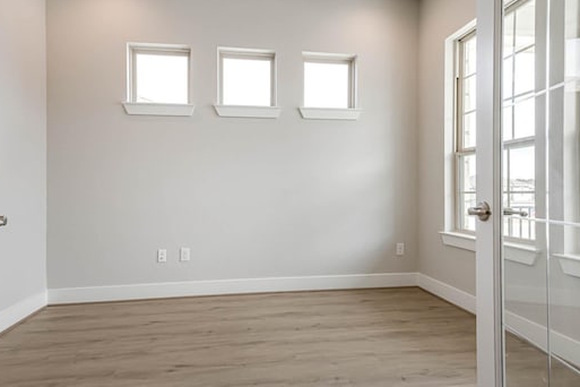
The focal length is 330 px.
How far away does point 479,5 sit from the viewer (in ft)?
3.78

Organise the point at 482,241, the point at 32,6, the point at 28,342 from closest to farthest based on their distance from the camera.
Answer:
1. the point at 482,241
2. the point at 28,342
3. the point at 32,6

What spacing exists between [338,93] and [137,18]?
197cm

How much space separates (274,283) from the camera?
10.3 feet

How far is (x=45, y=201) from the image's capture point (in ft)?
8.90

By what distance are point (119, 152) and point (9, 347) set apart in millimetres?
1582

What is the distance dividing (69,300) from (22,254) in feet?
1.93

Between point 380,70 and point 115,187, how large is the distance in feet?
8.93

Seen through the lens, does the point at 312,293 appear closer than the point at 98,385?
No

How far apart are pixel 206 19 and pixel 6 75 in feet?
5.31

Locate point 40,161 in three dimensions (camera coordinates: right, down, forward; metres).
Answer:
(-2.06, -0.27, 2.63)

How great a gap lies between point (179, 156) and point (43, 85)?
49.0 inches

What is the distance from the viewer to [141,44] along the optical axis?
9.41 ft

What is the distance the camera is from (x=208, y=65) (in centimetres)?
296

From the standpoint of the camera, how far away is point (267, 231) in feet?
10.3

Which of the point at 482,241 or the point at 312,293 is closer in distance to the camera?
the point at 482,241

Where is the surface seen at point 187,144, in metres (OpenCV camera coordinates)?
(-0.94, -0.45, 2.95)

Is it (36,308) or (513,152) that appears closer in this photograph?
(513,152)

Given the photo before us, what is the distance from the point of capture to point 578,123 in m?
0.88

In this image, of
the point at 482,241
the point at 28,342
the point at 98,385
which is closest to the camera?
the point at 482,241

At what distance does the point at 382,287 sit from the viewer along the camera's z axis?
3317 millimetres

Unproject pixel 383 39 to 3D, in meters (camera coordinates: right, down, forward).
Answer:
(0.92, -1.52, 3.27)

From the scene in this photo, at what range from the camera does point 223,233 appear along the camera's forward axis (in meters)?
3.05
